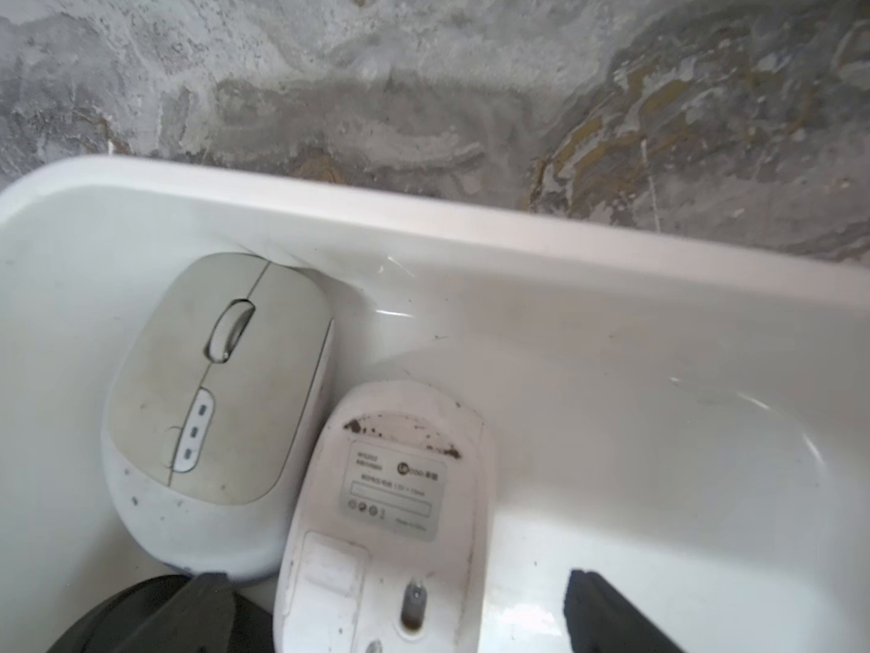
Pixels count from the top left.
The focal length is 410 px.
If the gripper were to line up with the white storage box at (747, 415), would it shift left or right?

Right

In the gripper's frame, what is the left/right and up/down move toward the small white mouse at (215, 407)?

2 in left / 1 in up

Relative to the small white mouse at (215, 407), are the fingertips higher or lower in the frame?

Lower

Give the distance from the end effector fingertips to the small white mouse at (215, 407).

About 3 in

